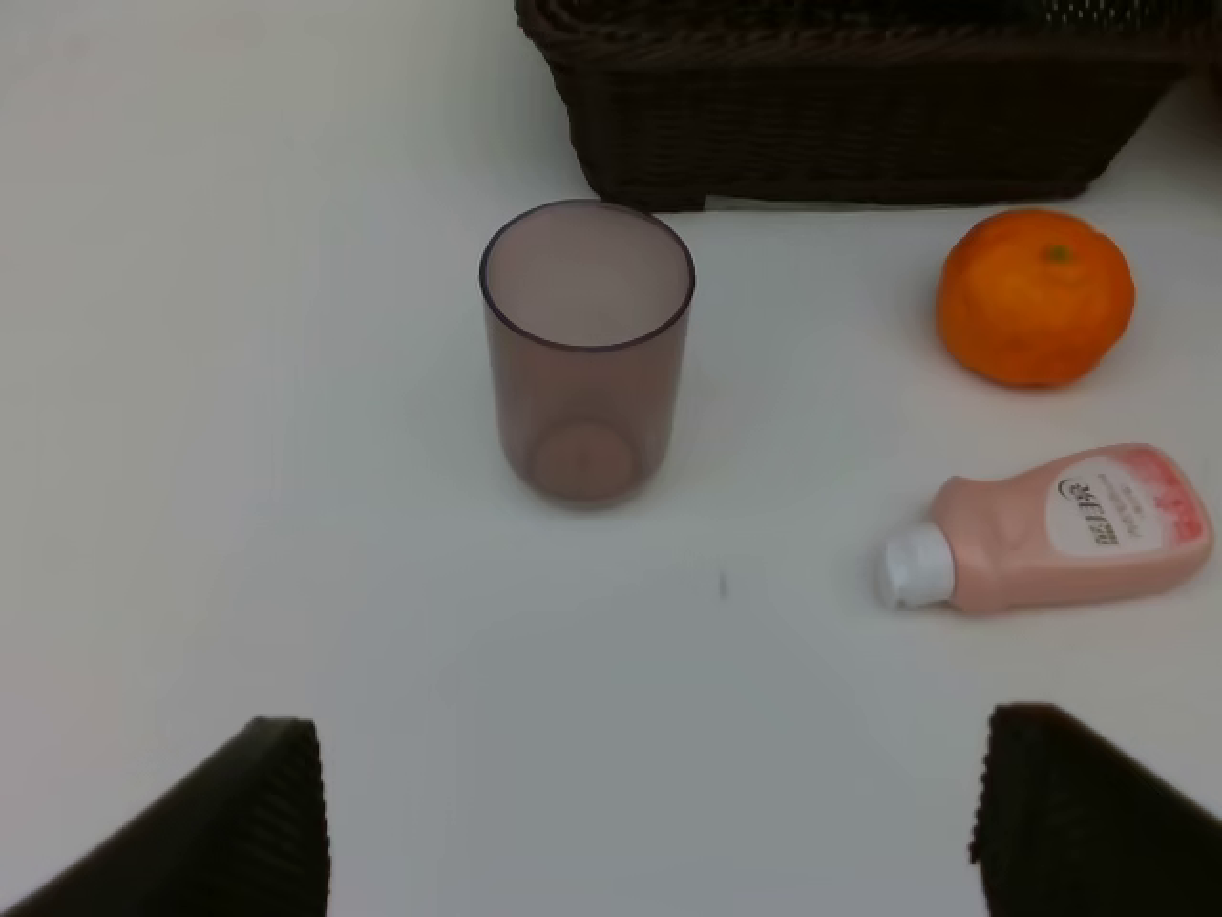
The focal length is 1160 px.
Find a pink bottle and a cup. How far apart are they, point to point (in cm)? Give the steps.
Pink bottle: at (1051, 554), depth ≈ 39.9 cm
Cup: at (587, 352), depth ≈ 35.7 cm
Offset in the image plane ≈ 17.1 cm
Depth offset = 39.9 − 35.7 = 4.2 cm
Distance = √(offset in the image plane² + depth offset²) = √(17.1² + 4.2²) = 17.6 cm
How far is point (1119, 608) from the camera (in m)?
0.419
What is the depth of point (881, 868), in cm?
36.5
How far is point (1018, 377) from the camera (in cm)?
47.2
